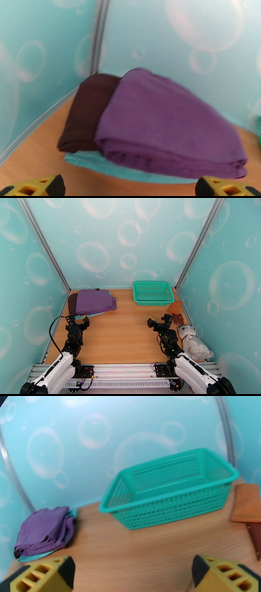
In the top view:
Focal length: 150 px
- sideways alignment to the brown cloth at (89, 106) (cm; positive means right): -8.5
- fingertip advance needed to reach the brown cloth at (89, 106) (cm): 21.2
